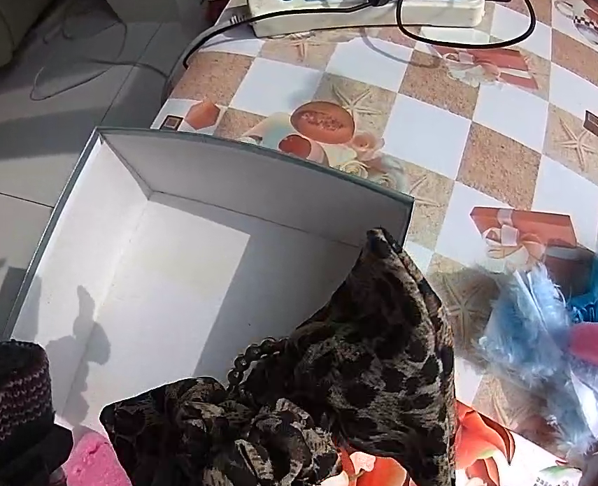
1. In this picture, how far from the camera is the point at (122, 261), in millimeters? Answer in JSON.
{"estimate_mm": 329}
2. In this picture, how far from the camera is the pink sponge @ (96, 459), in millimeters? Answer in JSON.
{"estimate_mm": 257}
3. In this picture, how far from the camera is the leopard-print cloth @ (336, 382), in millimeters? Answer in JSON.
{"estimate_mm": 102}
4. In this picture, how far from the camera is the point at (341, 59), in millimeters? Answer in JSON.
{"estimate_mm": 374}
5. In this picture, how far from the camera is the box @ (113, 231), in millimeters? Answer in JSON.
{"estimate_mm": 310}
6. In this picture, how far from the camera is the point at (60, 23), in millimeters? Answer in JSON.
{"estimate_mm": 1299}
